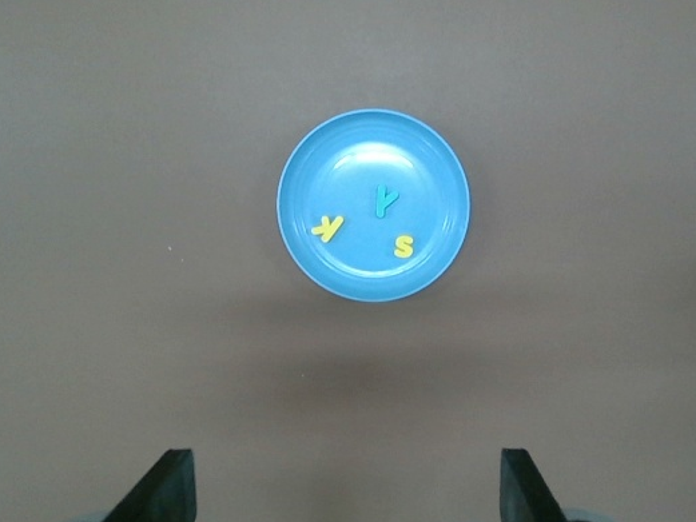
what is distance of point (261, 7) to the camera
In cm, please. Answer in JSON. -> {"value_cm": 53.1}
Is point (251, 510) farther from the camera than point (580, 154), or is it the other way around? Answer in JSON. -> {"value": "point (251, 510)"}
Which of point (238, 441) or point (501, 71) is the shorter distance from the camera? Answer in JSON. -> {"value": "point (501, 71)"}
depth of point (536, 362)
In cm, please. Answer in JSON. -> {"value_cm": 57.6}
need distance point (580, 154) to point (261, 7)
In cm, please. Answer in JSON. -> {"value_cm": 36.5}
